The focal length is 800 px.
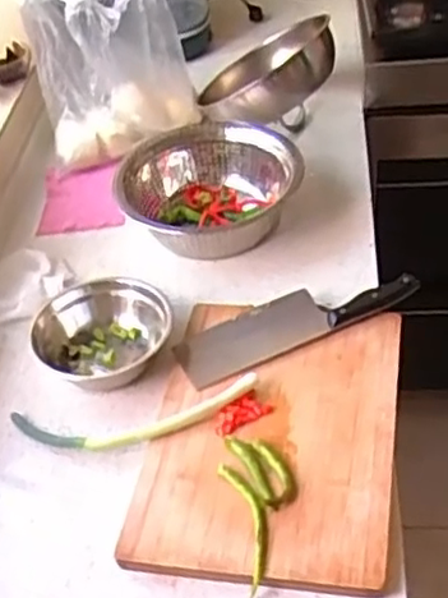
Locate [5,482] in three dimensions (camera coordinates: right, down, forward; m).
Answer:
(-0.234, 0.197, 0.862)

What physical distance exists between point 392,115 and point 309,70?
174 millimetres

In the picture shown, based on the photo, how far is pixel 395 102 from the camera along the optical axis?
51.67 inches

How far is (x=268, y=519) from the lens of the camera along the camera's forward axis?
30.05 inches

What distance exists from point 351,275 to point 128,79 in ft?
1.565

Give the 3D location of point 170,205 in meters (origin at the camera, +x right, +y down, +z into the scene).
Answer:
(-0.075, -0.131, 1.142)

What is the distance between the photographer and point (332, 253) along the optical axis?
1.067 meters

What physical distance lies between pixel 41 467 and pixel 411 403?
113.1cm

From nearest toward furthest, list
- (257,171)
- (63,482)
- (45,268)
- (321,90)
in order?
1. (63,482)
2. (45,268)
3. (257,171)
4. (321,90)

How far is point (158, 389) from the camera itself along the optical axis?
911mm

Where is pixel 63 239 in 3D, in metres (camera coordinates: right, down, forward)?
(-0.226, -0.083, 1.143)

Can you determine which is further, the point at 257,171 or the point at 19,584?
the point at 257,171

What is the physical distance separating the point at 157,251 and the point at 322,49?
1.335ft

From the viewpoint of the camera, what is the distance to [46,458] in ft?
2.854

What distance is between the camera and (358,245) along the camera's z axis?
3.530ft

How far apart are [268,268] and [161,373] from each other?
0.218m

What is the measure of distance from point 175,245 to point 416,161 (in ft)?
1.762

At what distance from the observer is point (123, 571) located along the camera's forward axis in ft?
2.492

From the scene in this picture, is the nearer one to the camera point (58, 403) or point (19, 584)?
point (19, 584)

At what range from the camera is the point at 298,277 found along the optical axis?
1.023 m

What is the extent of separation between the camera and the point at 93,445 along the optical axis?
2.768ft

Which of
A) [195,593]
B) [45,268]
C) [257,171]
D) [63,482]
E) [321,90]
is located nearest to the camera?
[195,593]

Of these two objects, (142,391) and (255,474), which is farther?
(142,391)
